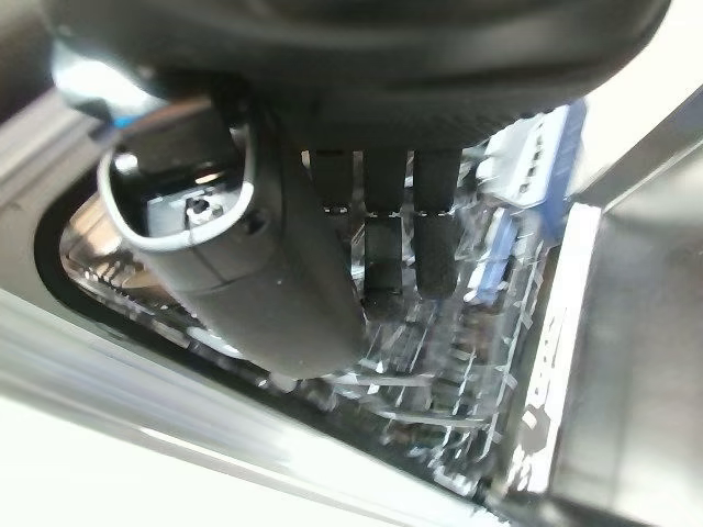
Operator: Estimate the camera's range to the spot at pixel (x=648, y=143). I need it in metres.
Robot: 0.444 m
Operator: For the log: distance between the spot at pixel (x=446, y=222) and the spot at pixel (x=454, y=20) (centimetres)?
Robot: 9.5 cm
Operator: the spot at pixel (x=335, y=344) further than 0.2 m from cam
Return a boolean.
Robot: false
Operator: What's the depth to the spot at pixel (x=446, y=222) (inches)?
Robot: 5.2 in
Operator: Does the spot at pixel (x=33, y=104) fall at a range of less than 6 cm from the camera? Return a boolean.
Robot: false
